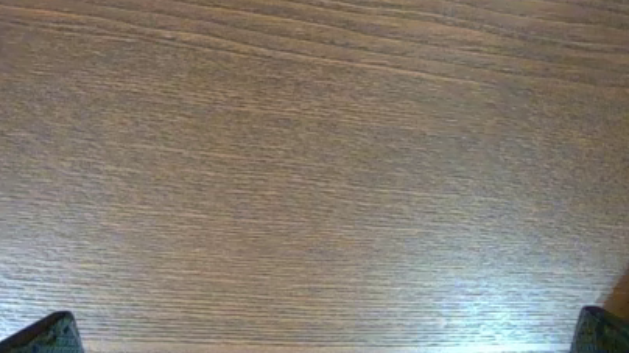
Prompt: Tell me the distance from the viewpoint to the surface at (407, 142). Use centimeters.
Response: about 22.6 cm

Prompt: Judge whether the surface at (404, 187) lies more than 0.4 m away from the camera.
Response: no

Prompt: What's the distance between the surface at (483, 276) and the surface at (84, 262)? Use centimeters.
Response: about 18.9 cm

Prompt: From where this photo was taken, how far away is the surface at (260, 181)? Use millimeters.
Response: about 229 mm

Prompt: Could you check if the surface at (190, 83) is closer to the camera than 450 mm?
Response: yes

